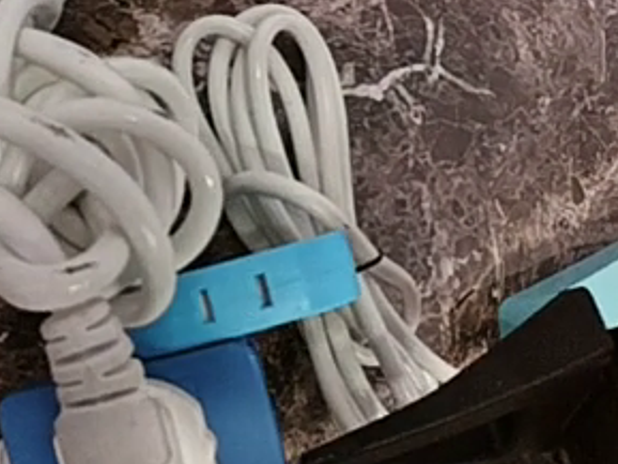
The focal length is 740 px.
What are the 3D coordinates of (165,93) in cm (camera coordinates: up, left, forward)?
(3.3, 3.4, 16.8)

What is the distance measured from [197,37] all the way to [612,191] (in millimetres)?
315

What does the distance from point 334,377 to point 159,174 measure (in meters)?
0.12

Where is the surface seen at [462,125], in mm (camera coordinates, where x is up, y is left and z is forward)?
(49, -74, 342)

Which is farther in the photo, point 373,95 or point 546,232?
point 546,232

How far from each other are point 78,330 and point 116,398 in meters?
0.01

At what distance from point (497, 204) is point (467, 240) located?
0.104 feet

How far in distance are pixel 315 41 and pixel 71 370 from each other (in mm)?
154

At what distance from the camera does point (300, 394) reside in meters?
0.26

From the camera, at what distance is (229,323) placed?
15.6 centimetres

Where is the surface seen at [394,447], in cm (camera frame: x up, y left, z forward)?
(-5.1, -2.1, 17.1)

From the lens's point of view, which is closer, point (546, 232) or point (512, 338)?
point (512, 338)

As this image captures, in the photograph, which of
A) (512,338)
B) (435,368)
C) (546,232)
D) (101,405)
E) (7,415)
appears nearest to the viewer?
(101,405)

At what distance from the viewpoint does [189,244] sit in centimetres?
15.2

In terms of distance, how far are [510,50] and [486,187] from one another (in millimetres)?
82

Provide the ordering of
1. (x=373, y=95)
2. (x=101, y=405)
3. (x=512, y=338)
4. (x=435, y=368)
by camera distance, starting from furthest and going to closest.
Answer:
(x=373, y=95) → (x=435, y=368) → (x=512, y=338) → (x=101, y=405)

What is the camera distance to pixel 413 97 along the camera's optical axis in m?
0.32

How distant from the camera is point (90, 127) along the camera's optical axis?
0.14 meters

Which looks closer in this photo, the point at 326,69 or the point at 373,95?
the point at 326,69

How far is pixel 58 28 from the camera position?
0.695 feet

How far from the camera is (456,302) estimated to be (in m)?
0.33

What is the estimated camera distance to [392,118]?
1.011 feet

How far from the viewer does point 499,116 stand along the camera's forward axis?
0.36 m
